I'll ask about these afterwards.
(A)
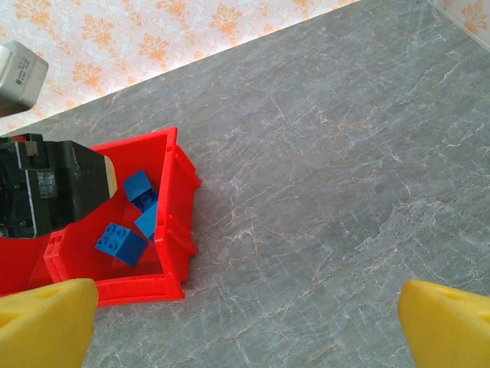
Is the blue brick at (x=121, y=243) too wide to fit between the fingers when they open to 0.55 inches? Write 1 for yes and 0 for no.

1

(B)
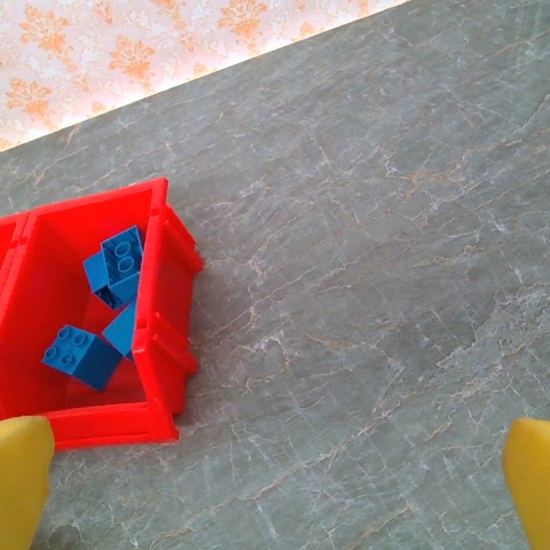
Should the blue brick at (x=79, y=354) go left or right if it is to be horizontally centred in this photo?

Right.

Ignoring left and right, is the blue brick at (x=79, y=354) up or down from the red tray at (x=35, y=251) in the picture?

Down.

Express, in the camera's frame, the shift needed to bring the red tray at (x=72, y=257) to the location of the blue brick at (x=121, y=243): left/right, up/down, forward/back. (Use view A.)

1.7 inches to the right, 0.4 inches up, 0.8 inches forward.

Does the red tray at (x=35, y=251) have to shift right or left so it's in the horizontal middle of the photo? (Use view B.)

Right.

